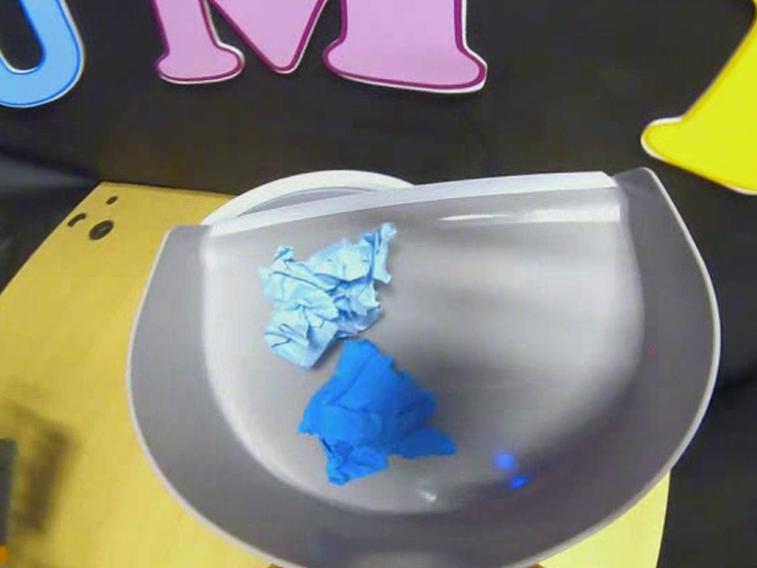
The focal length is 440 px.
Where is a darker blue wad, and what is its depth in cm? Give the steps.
Location: (372, 413)
Edges: (312, 435), (422, 387)
Apparent size = √((422 − 312)² + (435 − 387)²) = 120 px
Physical size ≈ 4.6 cm
Depth = focal length × physical size / apparent size = 440 × 4.6 / 120 = 16.9 cm
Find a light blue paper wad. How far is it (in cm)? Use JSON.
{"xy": [327, 291], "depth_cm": 17.0}
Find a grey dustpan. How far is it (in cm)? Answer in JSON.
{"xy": [559, 333], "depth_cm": 15.7}
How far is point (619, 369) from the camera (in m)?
0.15
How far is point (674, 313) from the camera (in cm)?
13.3
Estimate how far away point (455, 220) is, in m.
0.17
